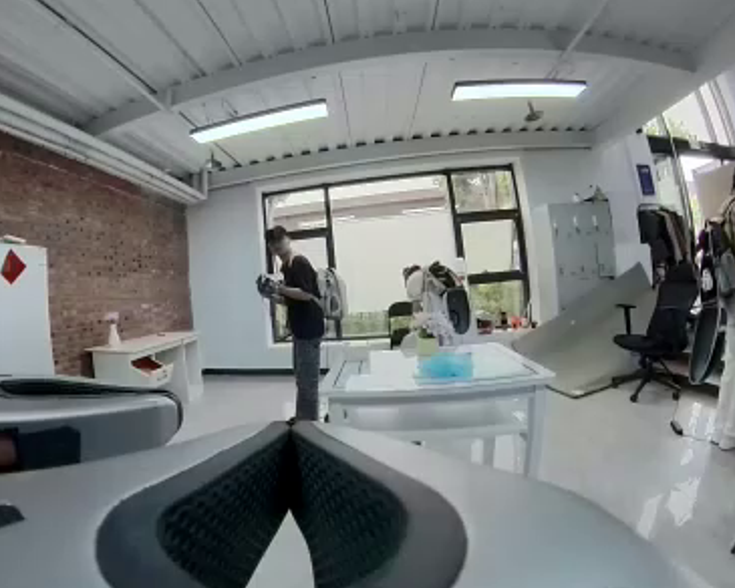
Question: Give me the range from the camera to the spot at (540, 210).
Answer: About 3.52 m

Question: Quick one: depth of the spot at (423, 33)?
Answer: About 1.79 m

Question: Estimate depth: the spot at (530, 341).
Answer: About 3.25 m

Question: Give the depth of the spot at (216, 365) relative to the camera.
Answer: About 3.89 m

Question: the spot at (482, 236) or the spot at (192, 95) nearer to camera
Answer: The spot at (192, 95)

